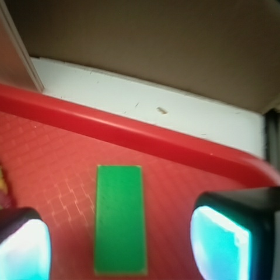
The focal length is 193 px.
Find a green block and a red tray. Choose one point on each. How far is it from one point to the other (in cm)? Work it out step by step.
Green block: pixel (120, 219), depth ≈ 12.1 cm
Red tray: pixel (61, 123), depth ≈ 15.9 cm
Difference in the image plane ≈ 8.1 cm
Depth difference = 15.9 - 12.1 = 3.8 cm
Distance = √(difference in the image plane² + depth difference²) = √(8.1² + 3.8²) = 8.9 cm
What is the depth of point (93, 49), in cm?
16.9
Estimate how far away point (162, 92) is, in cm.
18.4
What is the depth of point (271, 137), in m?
0.163
